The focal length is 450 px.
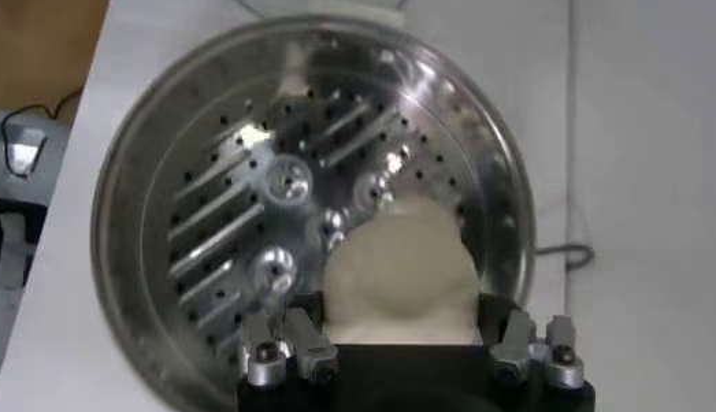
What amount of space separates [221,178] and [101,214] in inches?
3.96

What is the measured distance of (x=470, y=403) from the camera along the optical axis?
5.05 inches

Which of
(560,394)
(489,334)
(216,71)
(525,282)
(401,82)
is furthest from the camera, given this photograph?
(401,82)

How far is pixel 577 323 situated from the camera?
530 millimetres

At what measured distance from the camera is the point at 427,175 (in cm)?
39.1

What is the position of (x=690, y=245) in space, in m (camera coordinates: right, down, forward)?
(0.445, 0.053, 0.575)

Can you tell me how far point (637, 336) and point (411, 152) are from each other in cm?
39.0

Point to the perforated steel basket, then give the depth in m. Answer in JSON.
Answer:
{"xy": [197, 201], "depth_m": 0.369}

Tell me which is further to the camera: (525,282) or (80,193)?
(80,193)

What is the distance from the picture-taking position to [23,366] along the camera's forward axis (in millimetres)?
458

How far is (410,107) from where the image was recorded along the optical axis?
40.1 cm

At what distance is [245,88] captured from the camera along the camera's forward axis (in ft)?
1.265

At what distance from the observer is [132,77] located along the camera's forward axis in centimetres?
53.1

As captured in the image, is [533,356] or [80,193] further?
[80,193]

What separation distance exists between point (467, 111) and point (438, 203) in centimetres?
8.1

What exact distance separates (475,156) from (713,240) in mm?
447

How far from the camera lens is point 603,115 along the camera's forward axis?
59.5cm

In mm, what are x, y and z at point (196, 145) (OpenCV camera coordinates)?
(-133, -50, 376)
